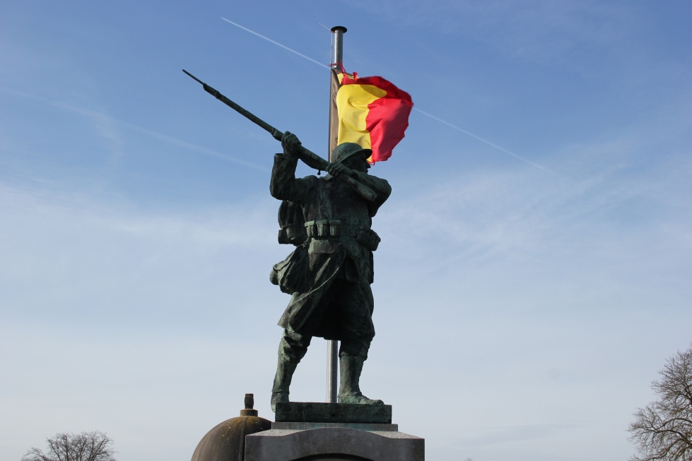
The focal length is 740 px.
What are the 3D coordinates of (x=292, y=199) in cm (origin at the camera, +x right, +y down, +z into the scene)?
(-48, -28, 666)

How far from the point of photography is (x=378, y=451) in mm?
5594

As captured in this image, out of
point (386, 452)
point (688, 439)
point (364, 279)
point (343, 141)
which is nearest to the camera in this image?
point (386, 452)

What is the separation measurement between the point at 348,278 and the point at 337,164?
1074 mm

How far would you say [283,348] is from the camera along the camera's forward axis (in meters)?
6.46

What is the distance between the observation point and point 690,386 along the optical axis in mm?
22804

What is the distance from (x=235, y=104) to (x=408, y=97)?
4.72 metres

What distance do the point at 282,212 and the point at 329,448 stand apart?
2271 mm

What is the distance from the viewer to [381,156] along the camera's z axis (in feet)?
36.2

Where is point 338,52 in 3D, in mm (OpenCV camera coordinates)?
(-114, -2874, 11865)

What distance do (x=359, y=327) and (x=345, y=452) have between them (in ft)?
4.43

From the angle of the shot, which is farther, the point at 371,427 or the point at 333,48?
the point at 333,48

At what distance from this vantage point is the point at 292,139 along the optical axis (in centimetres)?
653

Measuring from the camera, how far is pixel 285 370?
20.9ft

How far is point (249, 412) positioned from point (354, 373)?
5.85 metres

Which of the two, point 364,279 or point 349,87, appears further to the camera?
point 349,87

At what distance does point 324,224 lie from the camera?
21.4 feet

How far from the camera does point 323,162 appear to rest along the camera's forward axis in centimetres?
676

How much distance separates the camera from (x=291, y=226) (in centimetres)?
676

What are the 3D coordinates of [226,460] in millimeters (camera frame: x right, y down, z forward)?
(-1838, 3546, 11308)

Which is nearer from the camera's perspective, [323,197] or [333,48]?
[323,197]

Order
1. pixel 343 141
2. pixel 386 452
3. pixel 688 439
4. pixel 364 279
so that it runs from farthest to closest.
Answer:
pixel 688 439 → pixel 343 141 → pixel 364 279 → pixel 386 452

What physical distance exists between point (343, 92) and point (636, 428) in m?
17.3
